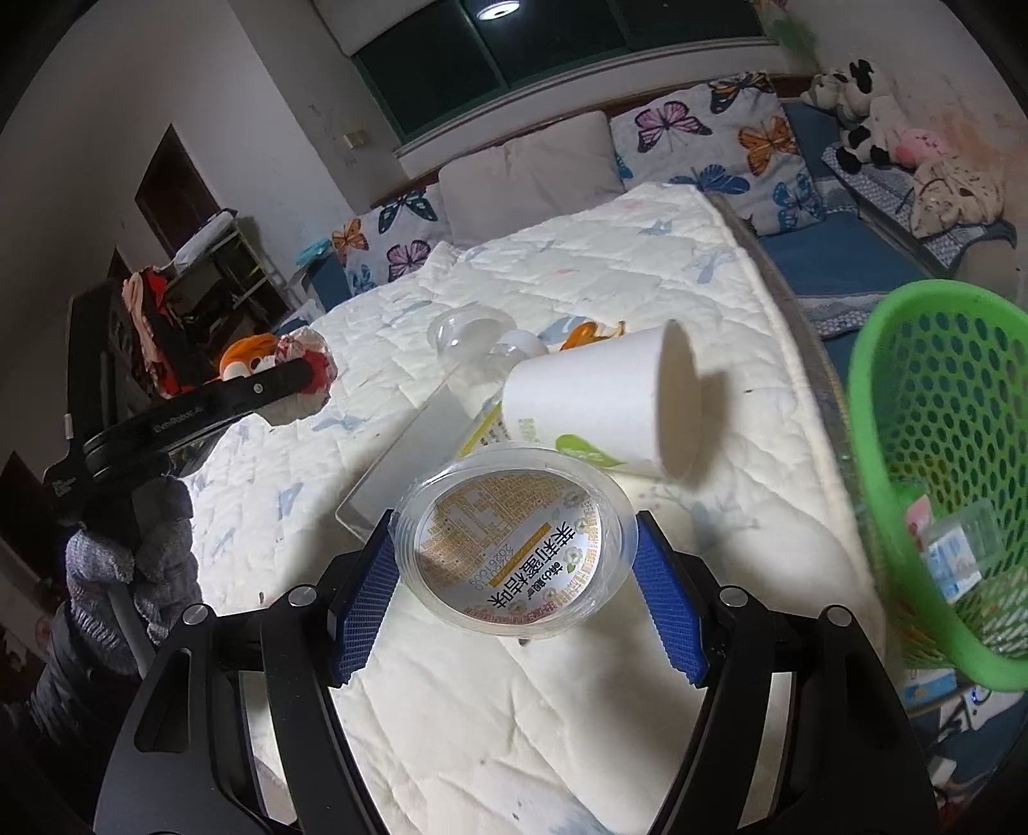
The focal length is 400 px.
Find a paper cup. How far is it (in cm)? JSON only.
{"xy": [615, 404], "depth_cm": 14.9}
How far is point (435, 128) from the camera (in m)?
1.66
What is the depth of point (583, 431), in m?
0.16
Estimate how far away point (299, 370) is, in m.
0.20
